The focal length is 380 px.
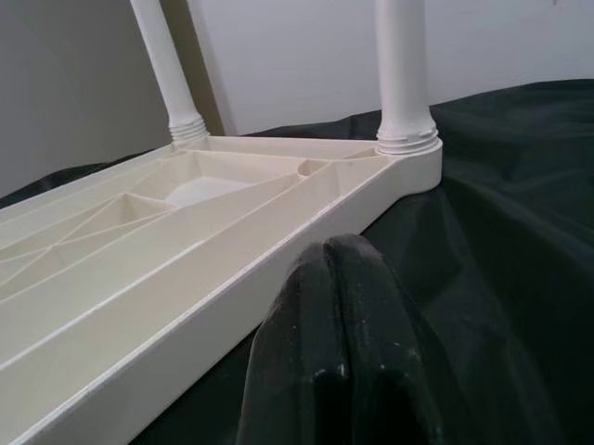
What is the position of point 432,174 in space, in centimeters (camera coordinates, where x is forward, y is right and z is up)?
(30.1, 10.9, 3.4)

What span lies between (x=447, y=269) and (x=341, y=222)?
0.227ft

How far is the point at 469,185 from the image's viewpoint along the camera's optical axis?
29.5 centimetres

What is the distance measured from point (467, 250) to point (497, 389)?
3.70 inches

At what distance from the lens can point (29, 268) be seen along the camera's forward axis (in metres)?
0.25

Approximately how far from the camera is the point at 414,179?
11.68 inches

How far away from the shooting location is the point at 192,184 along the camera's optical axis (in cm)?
45.0

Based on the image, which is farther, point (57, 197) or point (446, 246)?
point (57, 197)

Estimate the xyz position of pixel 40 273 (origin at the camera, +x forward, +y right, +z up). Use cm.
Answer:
(25.4, -17.4, -3.9)

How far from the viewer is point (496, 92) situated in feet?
1.61

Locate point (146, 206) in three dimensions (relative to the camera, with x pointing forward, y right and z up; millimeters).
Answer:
(338, -135, 10)

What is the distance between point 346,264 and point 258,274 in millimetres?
117

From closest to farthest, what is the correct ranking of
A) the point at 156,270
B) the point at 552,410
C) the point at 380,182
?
the point at 552,410, the point at 156,270, the point at 380,182

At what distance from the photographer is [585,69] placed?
43.0 cm

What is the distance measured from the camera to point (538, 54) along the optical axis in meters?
0.44

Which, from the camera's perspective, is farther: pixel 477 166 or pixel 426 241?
pixel 477 166

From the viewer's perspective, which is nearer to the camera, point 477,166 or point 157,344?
point 157,344

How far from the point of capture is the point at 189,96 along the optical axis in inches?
20.25

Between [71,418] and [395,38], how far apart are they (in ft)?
0.90

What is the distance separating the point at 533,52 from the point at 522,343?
0.42 meters

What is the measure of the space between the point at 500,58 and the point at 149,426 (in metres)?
0.51

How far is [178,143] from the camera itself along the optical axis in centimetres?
49.1

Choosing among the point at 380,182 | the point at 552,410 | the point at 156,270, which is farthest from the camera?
the point at 380,182
